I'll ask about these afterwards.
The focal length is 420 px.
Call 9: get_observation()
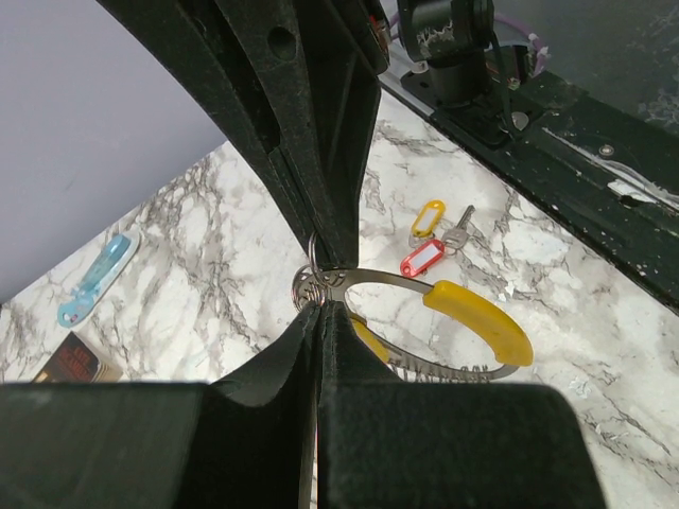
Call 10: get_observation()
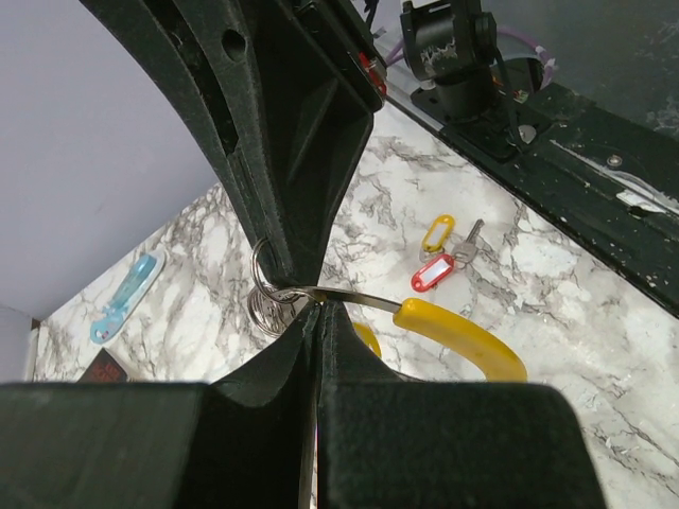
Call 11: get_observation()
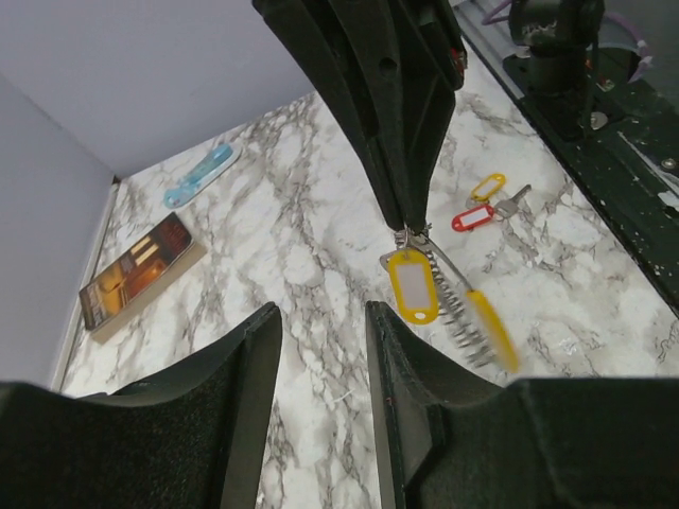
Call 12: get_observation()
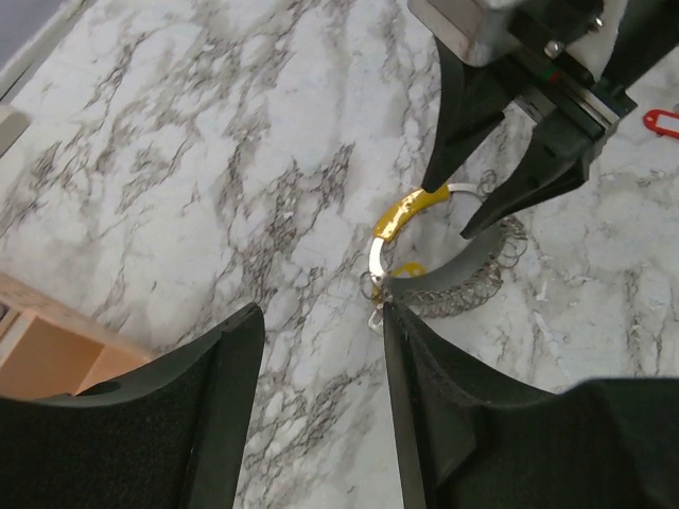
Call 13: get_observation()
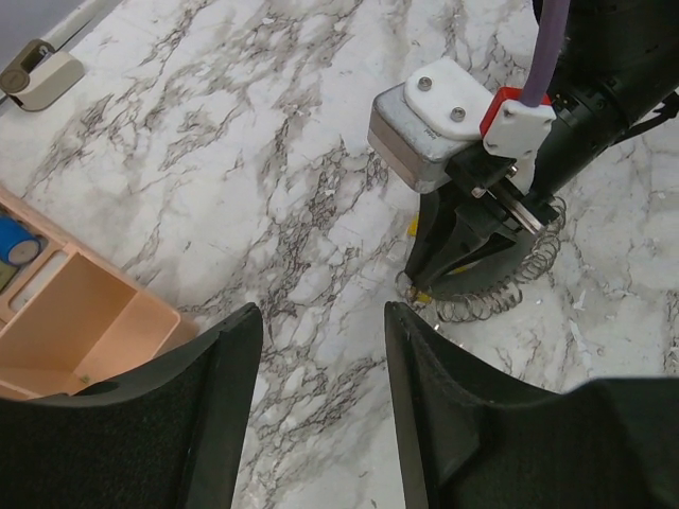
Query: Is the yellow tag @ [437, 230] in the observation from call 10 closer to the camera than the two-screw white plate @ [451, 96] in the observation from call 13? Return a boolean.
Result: False
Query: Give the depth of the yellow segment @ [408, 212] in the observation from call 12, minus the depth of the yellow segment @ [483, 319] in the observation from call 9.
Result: 19.6 centimeters
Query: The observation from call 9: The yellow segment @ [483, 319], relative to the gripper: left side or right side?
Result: Right
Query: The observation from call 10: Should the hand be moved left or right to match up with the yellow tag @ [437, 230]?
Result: Right
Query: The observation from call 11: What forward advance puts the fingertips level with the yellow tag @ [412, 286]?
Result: 4.6 centimeters
